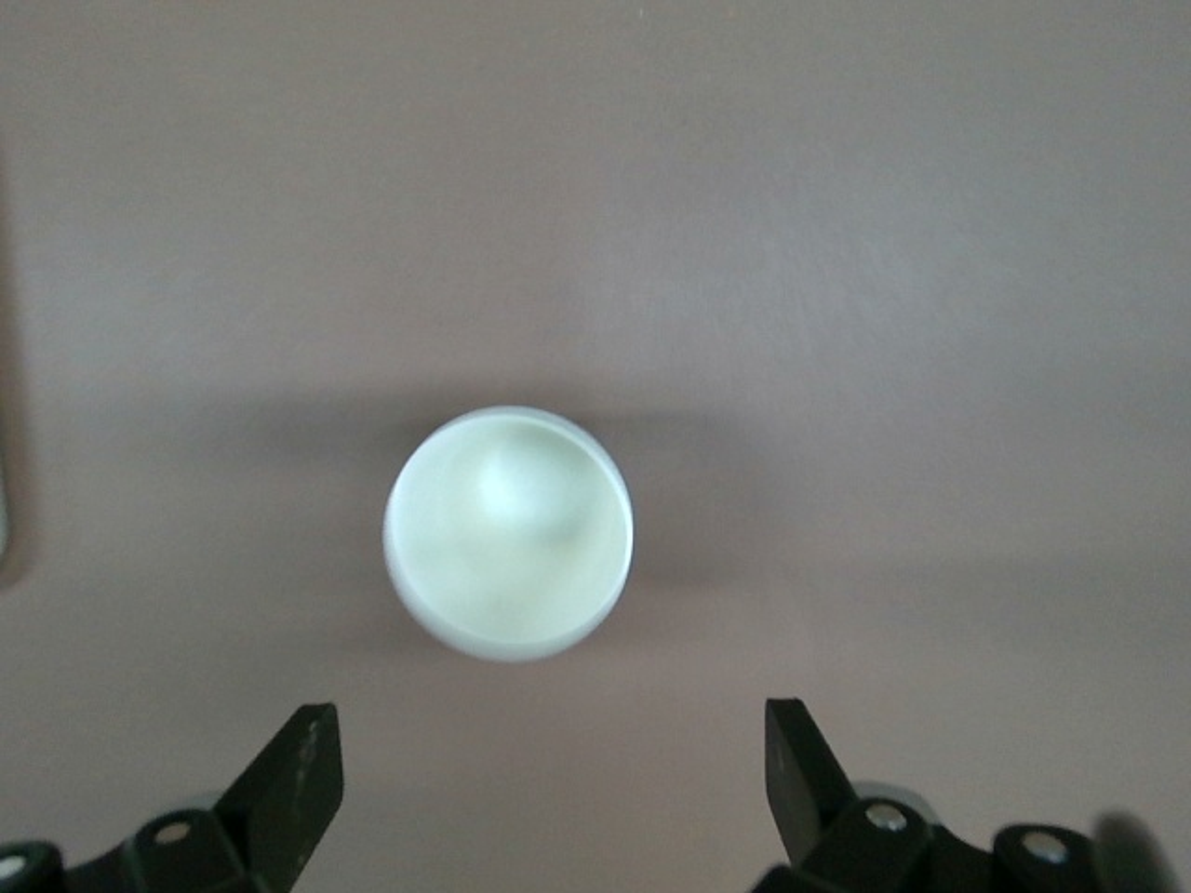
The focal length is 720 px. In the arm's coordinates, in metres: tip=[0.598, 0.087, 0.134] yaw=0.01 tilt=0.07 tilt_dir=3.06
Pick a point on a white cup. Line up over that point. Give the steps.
White cup: pixel (510, 510)
Spot straight below the gripper: (578, 616)
Offset right in the image ≈ -0.031 m
Offset up in the image ≈ 0.022 m
Image right, in the arm's axes = (cos(yaw), sin(yaw)) = (cos(0.01), sin(0.01)) = (1.000, 0.010)
Image up, in the arm's axes = (-sin(yaw), cos(yaw)) = (-0.010, 1.000)
Move = offset right × image right + offset up × image up = -0.031 × (1.000, 0.010) + 0.022 × (-0.010, 1.000) = (-0.031, 0.022) m
Goal = tip + move = (0.598, 0.087) + (-0.031, 0.022) = (0.567, 0.109) m
Distance to move = √((-0.031)² + 0.022²) = 0.038 m
Lined up before the move (within 0.02 m)? 0.038 ≥ 0.02, so no
